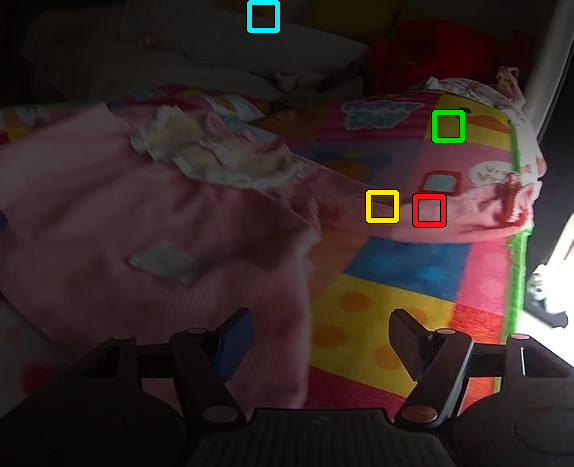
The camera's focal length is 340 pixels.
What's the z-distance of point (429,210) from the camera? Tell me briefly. Around 9.8 inches.
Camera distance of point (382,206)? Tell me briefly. Roughly 10.4 inches.
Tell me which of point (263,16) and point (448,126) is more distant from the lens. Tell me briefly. Point (263,16) is further.
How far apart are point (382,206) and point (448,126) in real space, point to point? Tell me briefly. Roughly 8.1 inches.
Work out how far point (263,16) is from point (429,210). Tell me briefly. approx 52.4 inches
